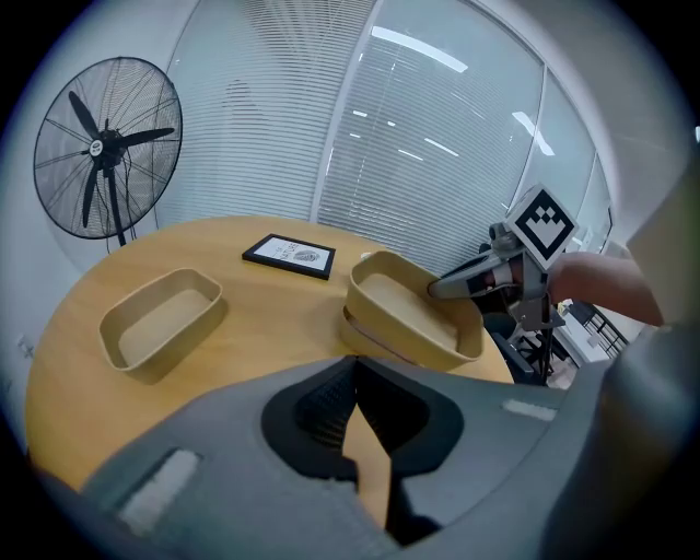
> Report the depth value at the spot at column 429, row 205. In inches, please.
29.6
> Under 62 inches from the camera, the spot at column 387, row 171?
Yes.
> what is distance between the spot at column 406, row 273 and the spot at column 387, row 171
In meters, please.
0.648
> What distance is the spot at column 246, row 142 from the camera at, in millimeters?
549
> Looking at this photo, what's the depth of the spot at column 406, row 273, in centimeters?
23.7
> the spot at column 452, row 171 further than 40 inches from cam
No.
